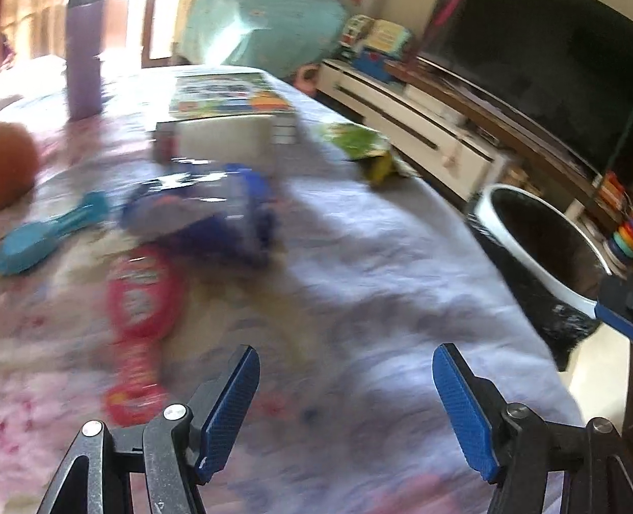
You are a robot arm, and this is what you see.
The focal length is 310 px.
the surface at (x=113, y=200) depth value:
8.3 inches.
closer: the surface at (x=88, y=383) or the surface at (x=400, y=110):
The surface at (x=88, y=383).
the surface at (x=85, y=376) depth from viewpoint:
4.8 inches.
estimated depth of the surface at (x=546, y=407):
5.9 inches.
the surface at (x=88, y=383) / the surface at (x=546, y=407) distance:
10.8 inches.
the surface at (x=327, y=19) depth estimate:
53.9 inches.
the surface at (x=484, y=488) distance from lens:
4.6 inches.
